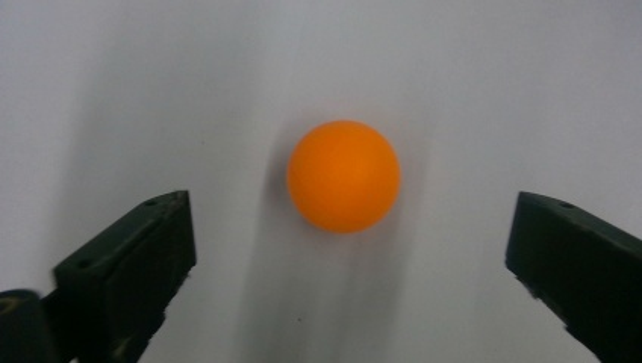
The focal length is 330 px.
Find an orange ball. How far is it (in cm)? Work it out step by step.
Pixel: (344, 176)
Opposite edges: (286, 184), (399, 170)
Apparent span = √((399 - 286)² + (184 - 170)²) = 114 px
Real span ≈ 4.0 cm
Depth = focal length · real span / apparent span = 330 · 4.0 / 114 = 11.6 cm
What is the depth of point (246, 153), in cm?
14.8
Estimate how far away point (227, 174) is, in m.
0.15
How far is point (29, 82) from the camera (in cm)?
15.0
